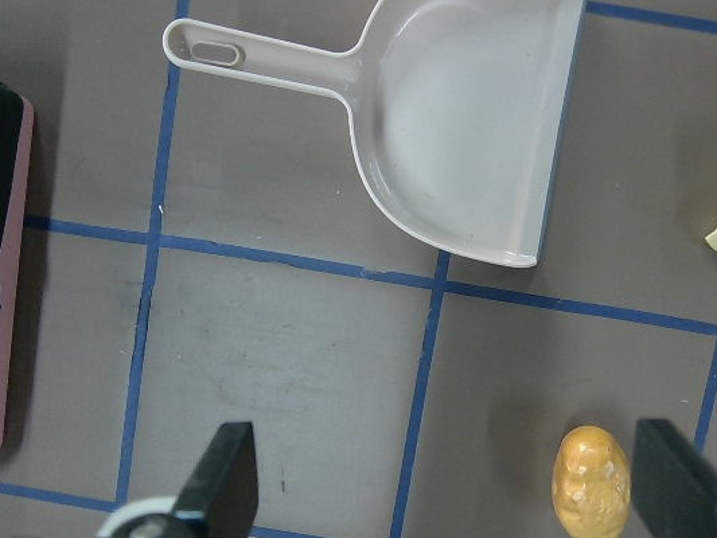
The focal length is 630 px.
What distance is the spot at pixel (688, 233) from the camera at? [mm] The camera is separated from the spot at pixel (688, 233) by 496 millimetres.
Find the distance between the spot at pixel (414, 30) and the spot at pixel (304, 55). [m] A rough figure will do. The distance of the spot at pixel (414, 30) from the spot at pixel (304, 55) is about 0.11 metres.
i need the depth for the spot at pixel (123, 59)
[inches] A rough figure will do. The z-distance from the camera to the spot at pixel (123, 59) is 21 inches.
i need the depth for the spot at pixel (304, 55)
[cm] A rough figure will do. From the lens, the spot at pixel (304, 55) is about 44 centimetres away.
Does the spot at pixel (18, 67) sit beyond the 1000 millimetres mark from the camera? No.
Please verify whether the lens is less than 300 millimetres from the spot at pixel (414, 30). No.
